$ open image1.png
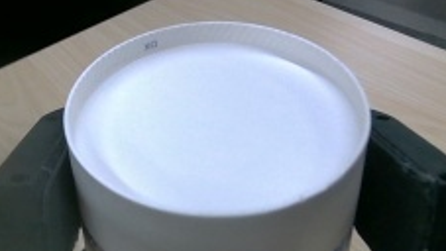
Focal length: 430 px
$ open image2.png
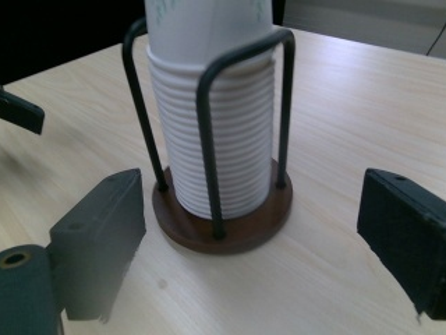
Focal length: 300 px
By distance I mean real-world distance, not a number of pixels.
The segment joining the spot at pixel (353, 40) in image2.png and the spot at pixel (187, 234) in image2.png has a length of 1.688 metres.
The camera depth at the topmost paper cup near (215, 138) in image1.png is 0.075 metres.
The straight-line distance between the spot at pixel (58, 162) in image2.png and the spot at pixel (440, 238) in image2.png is 0.301 metres.
